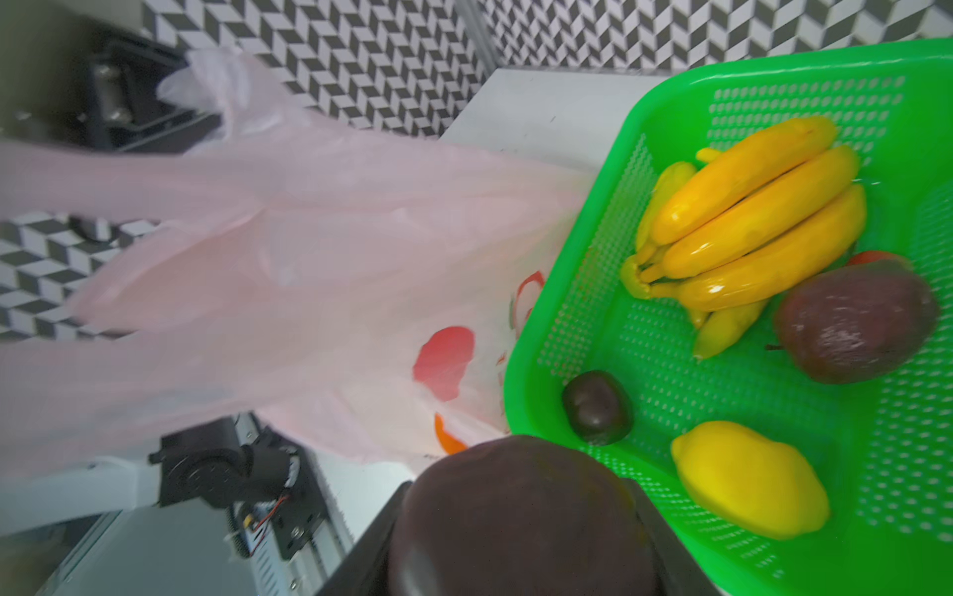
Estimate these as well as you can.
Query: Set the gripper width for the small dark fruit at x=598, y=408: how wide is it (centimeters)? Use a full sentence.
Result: To grasp the small dark fruit at x=598, y=408, the gripper must open about 5.2 centimeters.
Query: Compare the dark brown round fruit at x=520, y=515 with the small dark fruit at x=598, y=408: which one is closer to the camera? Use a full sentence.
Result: Of the two, the dark brown round fruit at x=520, y=515 and the small dark fruit at x=598, y=408, the one nearest the camera is the dark brown round fruit.
